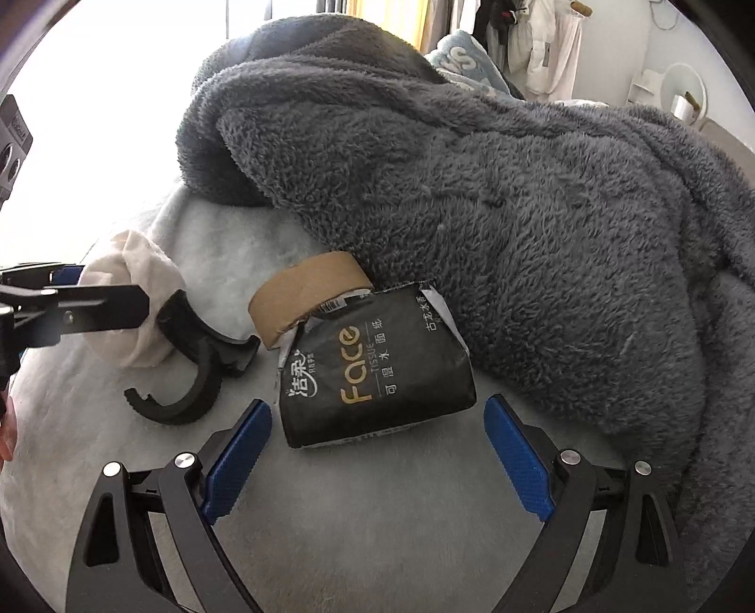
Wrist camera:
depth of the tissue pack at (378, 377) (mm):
100
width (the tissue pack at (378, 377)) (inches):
2.8
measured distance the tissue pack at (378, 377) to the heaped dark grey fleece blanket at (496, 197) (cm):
9.6
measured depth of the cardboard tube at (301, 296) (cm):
11.4
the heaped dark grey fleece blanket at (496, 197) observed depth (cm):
11.8
